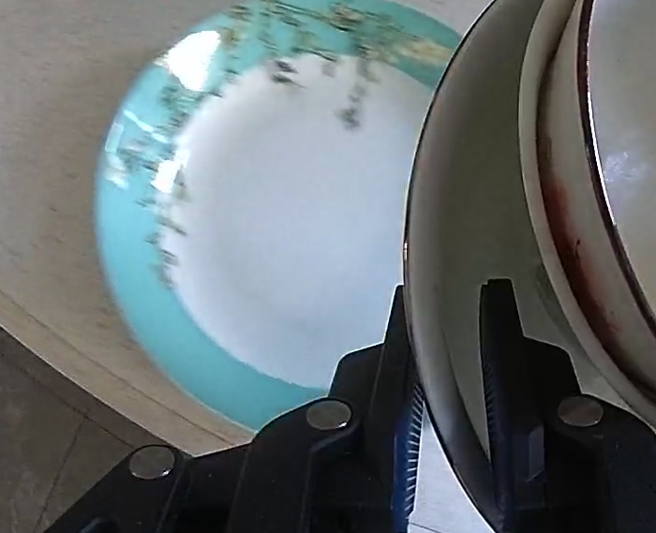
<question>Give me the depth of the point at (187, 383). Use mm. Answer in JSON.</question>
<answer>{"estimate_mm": 268}</answer>
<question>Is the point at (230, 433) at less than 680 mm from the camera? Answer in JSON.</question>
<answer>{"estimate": true}</answer>
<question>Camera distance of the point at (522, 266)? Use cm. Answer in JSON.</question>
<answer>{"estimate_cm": 10.1}</answer>
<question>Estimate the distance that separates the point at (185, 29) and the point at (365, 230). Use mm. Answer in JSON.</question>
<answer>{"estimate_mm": 181}</answer>
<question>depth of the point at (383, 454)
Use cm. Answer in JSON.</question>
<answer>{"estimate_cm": 7.8}</answer>
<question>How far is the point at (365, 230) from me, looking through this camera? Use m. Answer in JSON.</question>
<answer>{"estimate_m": 0.316}</answer>
